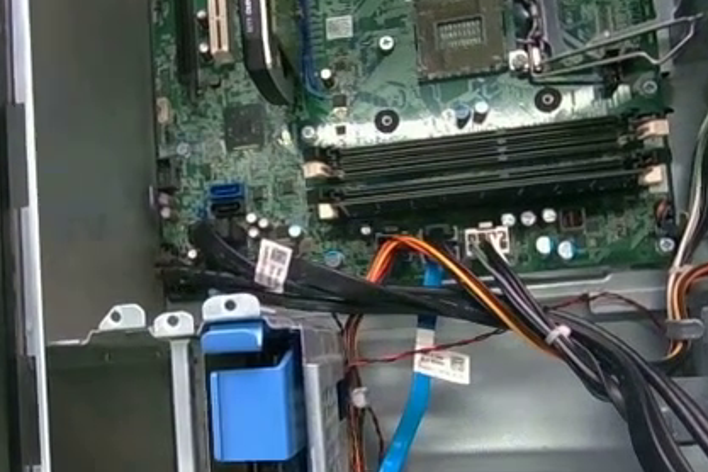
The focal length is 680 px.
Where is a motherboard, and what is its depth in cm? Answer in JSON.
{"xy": [455, 56], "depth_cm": 32.3}
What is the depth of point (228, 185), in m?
0.34
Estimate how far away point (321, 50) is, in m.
0.34
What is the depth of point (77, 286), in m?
0.25
